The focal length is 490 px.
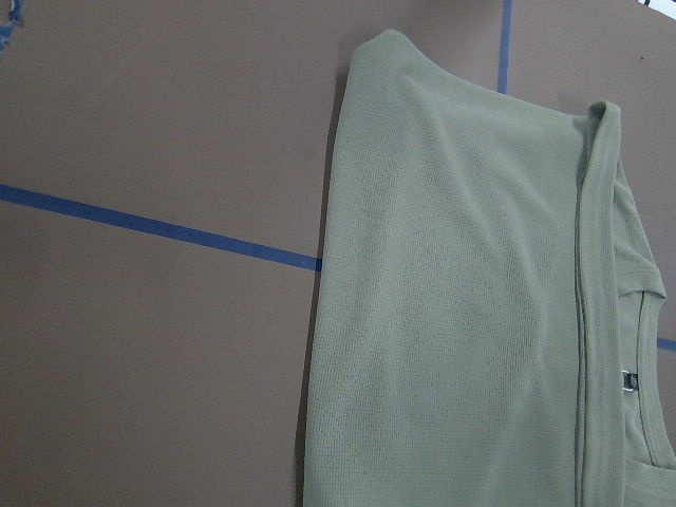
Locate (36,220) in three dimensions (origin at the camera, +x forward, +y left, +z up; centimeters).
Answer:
(30.8, 19.0, 2.3)

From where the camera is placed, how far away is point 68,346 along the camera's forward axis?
301 mm

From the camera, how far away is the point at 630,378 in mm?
444

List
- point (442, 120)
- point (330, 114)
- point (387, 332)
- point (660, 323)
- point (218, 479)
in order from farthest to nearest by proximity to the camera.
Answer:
point (660, 323), point (442, 120), point (330, 114), point (387, 332), point (218, 479)

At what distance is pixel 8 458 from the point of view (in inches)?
10.97

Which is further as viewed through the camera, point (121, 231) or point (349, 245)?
point (349, 245)

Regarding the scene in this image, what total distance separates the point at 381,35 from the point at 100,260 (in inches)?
11.27

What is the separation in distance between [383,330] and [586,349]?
0.20m

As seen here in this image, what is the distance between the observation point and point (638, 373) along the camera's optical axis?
451 millimetres

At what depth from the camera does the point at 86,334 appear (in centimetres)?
30.5

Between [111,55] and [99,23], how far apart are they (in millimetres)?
26

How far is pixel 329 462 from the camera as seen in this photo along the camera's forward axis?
0.33 meters

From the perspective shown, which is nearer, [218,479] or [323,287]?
[218,479]

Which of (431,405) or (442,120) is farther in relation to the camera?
(442,120)

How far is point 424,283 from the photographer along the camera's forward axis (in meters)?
0.39

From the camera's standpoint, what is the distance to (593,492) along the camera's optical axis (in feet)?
1.31

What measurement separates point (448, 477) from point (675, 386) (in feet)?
0.86

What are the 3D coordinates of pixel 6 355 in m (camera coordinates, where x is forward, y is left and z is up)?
(0.289, 0.196, -0.059)

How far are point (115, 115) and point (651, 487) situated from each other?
0.53 m

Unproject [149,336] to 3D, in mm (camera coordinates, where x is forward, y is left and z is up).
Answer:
(317, 122, -52)

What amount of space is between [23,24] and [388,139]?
0.27 metres

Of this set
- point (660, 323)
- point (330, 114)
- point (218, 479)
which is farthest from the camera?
point (660, 323)

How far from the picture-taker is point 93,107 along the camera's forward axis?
33.5 cm
